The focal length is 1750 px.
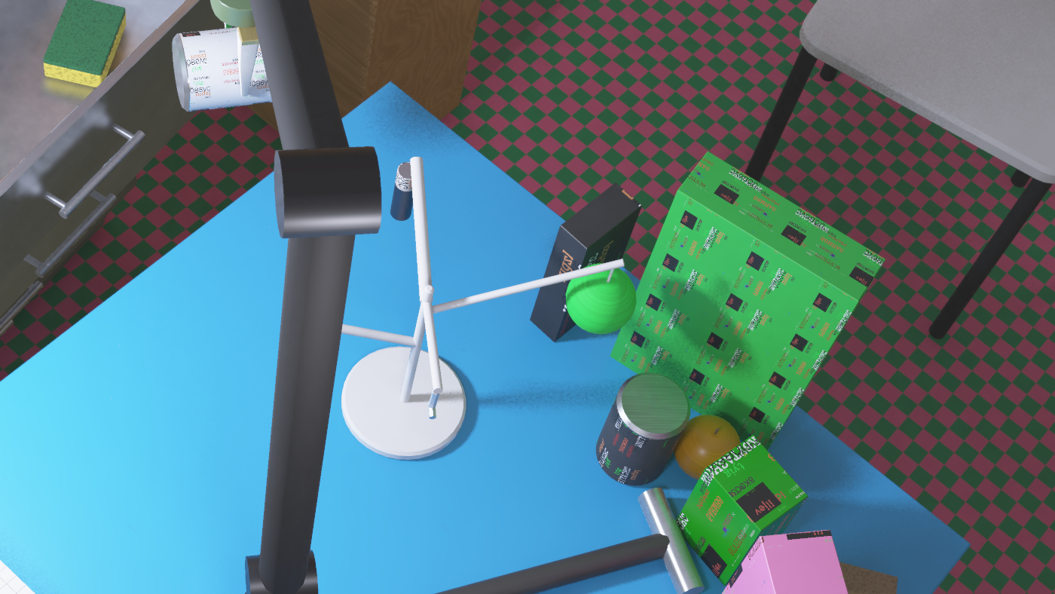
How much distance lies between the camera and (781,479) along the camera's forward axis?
165.5 centimetres

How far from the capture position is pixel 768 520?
1.63 meters

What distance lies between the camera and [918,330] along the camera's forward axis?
2.84 meters

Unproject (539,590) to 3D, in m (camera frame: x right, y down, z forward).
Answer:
(0.011, 0.282, 1.678)

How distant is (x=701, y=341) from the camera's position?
1.74m

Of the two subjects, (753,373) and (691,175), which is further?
(753,373)

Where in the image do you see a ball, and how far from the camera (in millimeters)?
[601,301], 1616 millimeters

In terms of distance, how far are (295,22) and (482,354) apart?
0.69 meters

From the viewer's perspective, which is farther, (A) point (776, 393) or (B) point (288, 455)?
(A) point (776, 393)

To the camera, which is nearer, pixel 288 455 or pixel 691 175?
pixel 288 455

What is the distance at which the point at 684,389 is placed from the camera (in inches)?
71.47

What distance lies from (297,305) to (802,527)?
0.80 meters

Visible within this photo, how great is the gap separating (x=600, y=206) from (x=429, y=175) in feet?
0.91

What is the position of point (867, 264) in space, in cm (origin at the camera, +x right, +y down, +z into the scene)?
(30.9, -2.9, 159.0)

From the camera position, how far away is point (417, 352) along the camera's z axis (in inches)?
66.17

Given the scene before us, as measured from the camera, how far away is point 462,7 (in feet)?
8.75

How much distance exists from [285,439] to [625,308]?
438mm

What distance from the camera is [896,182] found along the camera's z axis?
3.00 metres
